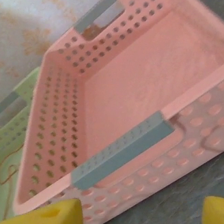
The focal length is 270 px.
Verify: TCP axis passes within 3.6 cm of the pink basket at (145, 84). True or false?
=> False
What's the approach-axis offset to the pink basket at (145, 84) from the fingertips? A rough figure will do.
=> About 25 cm.
